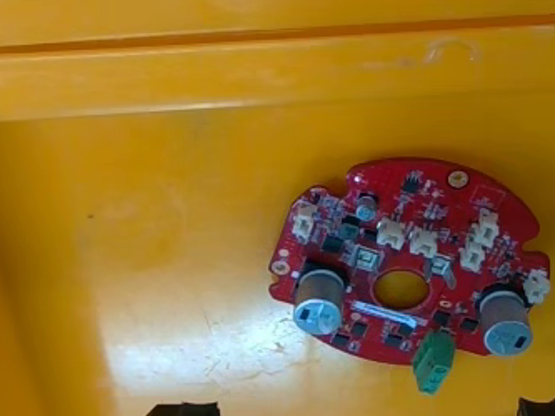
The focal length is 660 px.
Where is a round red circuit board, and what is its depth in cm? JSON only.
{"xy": [432, 220], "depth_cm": 21.5}
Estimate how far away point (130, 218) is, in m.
0.224
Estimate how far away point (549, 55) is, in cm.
14.2
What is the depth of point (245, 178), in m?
0.220
